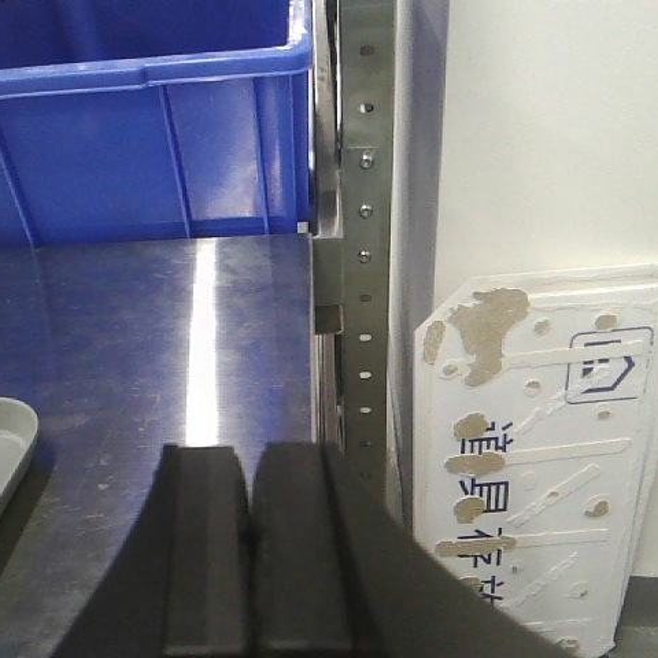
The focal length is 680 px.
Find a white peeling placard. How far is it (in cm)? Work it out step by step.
Pixel: (546, 369)
Edge pixels: (416, 412), (654, 464)
Size in the image = √((654 − 416)² + (464 − 412)²) = 244 px
True size ≈ 30.5 cm
Depth = focal length × true size / size in the image = 680 × 30.5 / 244 = 85.0 cm
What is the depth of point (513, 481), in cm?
85.6
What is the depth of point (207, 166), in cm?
52.2
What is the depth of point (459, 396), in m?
0.81
